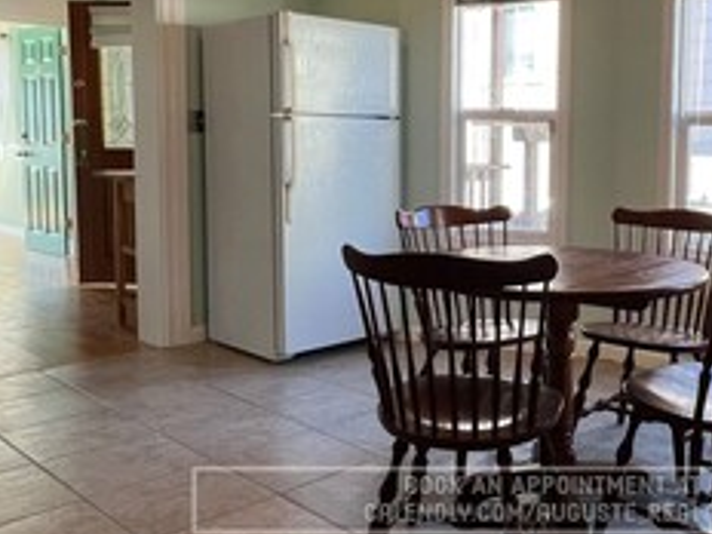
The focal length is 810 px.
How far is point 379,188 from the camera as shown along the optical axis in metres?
4.49

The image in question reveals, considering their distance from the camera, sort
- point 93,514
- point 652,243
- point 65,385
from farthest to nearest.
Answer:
point 65,385
point 652,243
point 93,514

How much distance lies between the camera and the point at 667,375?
233 cm

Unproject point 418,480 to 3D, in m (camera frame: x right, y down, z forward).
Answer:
(0.24, 0.71, 2.81)

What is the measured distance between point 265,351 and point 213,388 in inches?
17.4

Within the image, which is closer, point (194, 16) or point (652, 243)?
point (652, 243)

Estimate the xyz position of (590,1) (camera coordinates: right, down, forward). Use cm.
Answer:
(119, -134, 386)

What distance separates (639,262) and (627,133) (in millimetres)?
1486

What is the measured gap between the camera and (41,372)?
441 cm

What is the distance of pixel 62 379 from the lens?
429 centimetres

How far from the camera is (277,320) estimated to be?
430 centimetres

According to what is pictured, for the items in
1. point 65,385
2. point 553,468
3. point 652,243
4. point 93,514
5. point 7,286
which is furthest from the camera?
point 7,286

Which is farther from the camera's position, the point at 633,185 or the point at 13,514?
the point at 633,185

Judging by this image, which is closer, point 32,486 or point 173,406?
point 32,486

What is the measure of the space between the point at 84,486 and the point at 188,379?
118 centimetres

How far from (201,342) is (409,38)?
2.03 m

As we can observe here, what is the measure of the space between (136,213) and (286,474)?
2378 mm

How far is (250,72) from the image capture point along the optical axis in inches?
165

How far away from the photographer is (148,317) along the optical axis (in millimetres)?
4877

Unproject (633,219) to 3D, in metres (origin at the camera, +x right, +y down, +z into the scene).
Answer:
(1.12, -0.19, 3.10)

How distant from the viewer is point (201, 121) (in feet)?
15.3

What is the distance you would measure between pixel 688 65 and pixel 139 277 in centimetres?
315

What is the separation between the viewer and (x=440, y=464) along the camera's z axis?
3.00 metres
